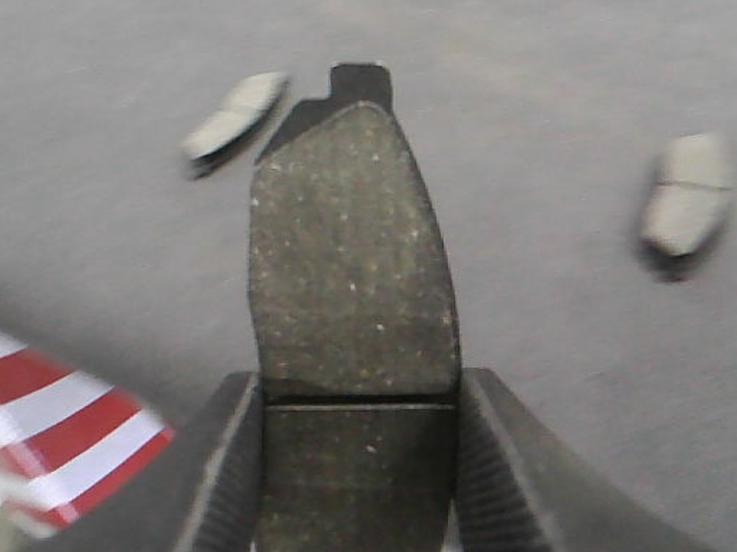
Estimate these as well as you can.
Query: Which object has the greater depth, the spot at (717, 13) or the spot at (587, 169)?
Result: Looks like the spot at (717, 13).
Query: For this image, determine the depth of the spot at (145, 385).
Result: 40.3 centimeters.
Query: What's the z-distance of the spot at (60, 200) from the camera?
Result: 49.1 centimeters or so.
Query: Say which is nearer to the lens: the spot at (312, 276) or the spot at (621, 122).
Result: That's the spot at (312, 276).
